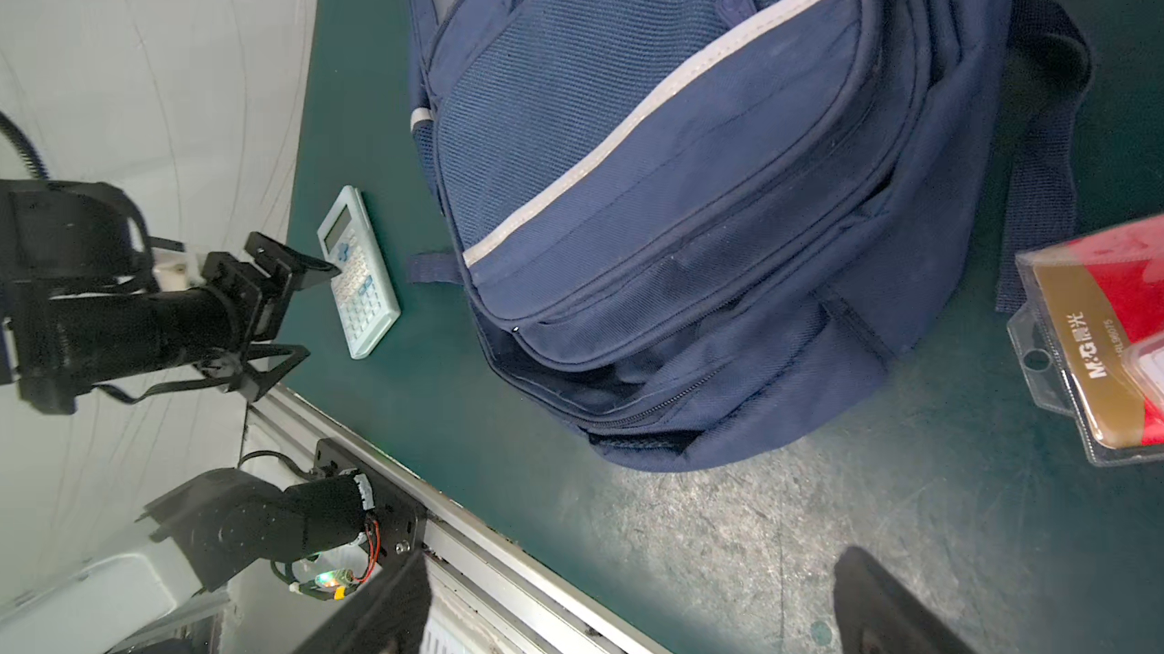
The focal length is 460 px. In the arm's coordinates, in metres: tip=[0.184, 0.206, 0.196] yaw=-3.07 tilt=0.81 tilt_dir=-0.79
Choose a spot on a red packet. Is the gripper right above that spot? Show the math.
Red packet: at (1148, 328)
Spot straight below the gripper: (815, 449)
Offset right in the picture ≈ 0.127 m
Offset up in the picture ≈ 0.054 m
Picture right, in the arm's axes = (cos(yaw), sin(yaw)) = (cos(-3.07), sin(-3.07)) = (-0.997, -0.072)
Picture up, in the arm's axes = (-sin(yaw), cos(yaw)) = (0.072, -0.997)
Move = offset right · picture right + offset up · picture up = 0.127 · (-0.997, -0.072) + 0.054 · (0.072, -0.997) = (-0.123, -0.063) m
New position = tip + move = (0.184, 0.206) + (-0.123, -0.063) = (0.061, 0.143) m
Distance to move = √((-0.123)² + (-0.063)²) = 0.138 m
Lined up (within 0.02 m)? 0.138 ≥ 0.02, so no
